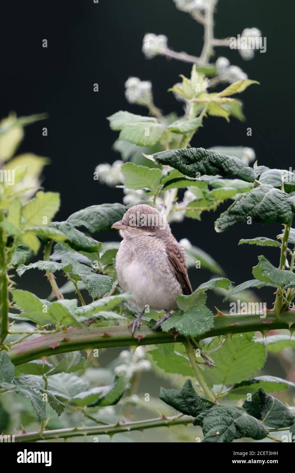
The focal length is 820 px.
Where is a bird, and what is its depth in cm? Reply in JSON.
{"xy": [150, 262], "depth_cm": 68.0}
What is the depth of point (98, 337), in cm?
54.0
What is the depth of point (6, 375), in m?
0.52
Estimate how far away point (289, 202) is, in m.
0.49
